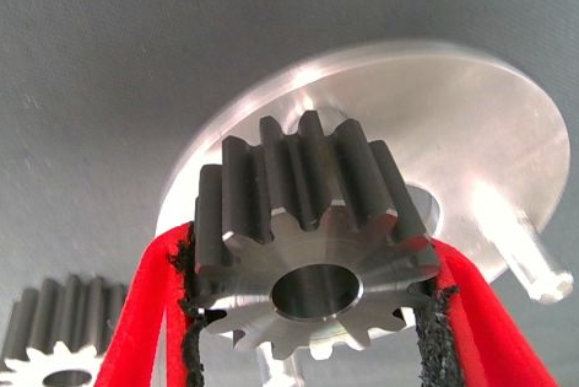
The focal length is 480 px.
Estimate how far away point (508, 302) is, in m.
0.22
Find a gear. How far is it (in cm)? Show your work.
Pixel: (313, 248)
Edges: (198, 285), (407, 191)
Span in the image = √((407 − 198)² + (285 − 191)²) = 229 px
Actual span ≈ 3.8 cm
Depth = focal length × actual span / span in the image = 480 × 3.8 / 229 = 8.0 cm
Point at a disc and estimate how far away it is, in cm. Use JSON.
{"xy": [474, 132], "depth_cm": 14.0}
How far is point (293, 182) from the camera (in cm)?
7.8
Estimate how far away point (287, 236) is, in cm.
7.4
